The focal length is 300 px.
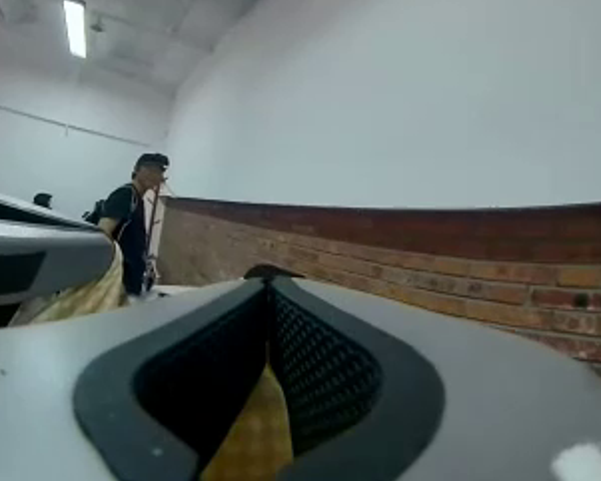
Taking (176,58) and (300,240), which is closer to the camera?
(300,240)

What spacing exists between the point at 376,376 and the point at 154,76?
4.872 meters

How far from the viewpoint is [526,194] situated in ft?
2.087

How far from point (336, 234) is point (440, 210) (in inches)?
21.74

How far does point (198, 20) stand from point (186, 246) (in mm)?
2315

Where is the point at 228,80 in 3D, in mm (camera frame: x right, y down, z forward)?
(-603, -1305, 2211)

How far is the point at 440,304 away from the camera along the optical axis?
37.59 inches

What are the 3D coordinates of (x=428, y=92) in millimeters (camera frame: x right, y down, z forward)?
(408, -428, 819)

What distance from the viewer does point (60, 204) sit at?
3.405m

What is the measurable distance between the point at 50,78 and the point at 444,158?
4.856 m

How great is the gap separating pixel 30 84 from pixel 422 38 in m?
4.809

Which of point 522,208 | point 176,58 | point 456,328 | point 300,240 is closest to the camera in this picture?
point 456,328

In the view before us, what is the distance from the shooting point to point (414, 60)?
845 millimetres

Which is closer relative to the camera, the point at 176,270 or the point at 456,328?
the point at 456,328

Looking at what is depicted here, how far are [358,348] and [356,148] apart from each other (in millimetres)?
1070

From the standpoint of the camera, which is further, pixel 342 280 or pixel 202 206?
pixel 202 206

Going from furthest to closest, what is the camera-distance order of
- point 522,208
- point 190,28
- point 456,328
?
point 190,28 → point 522,208 → point 456,328

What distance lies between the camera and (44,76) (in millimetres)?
2918

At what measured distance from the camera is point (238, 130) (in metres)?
1.953

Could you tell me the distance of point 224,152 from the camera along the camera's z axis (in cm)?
212.4

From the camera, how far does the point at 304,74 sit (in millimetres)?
1344

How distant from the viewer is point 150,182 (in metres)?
1.810

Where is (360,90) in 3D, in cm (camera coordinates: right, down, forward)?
(24.3, -55.8, 104.9)
